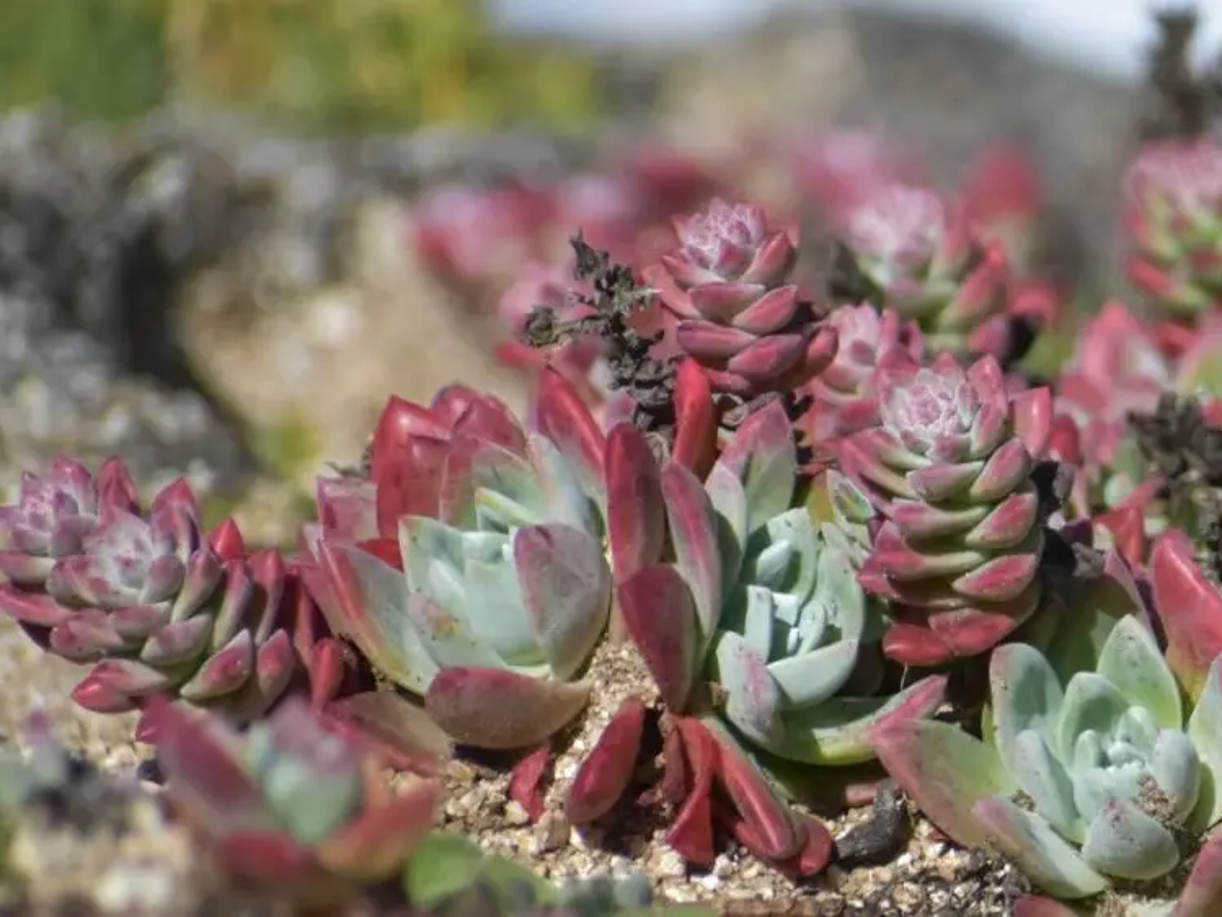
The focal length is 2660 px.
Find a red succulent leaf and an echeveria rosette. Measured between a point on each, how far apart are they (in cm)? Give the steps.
Red succulent leaf: at (501, 705), depth ≈ 46.9 cm
Echeveria rosette: at (736, 643), depth ≈ 47.1 cm
Difference in the image plane ≈ 4.3 cm
Depth difference = 47.1 - 46.9 = 0.2 cm
Total distance = sqrt(difference in the image plane^2 + depth difference^2) = sqrt(4.3^2 + 0.2^2) = 4.3 cm
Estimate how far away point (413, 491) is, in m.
0.50
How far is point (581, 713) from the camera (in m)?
0.49
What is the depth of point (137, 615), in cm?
46.7
